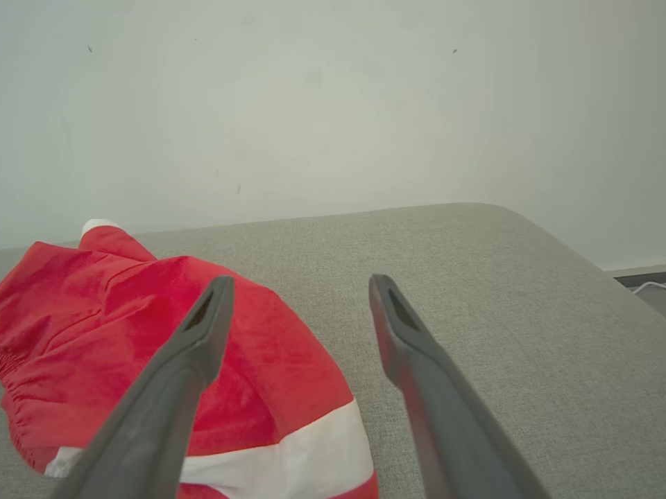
| the spot at 556,438 range from camera | 21.6 centimetres |
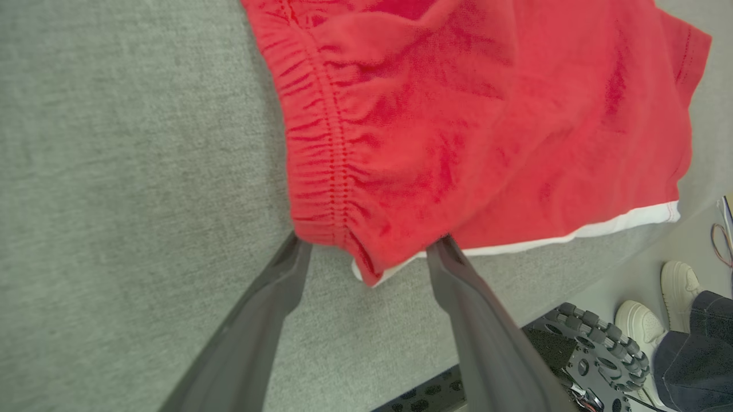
| the spot at 558,54 range from camera | 13.5 centimetres |
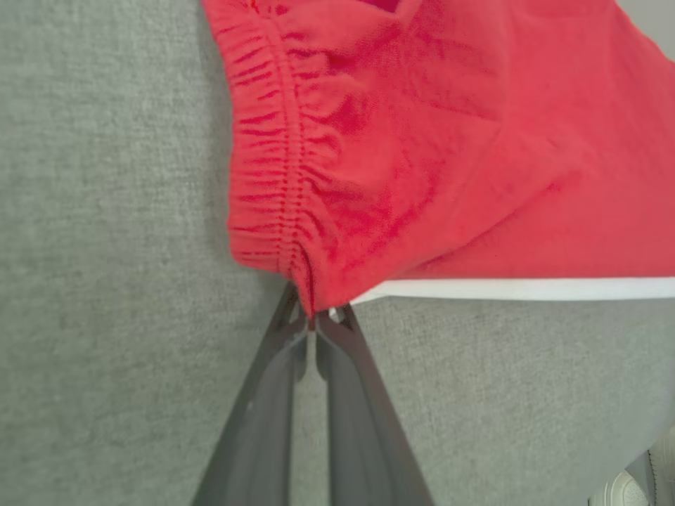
| the spot at 627,159 range from camera | 16.4 centimetres |
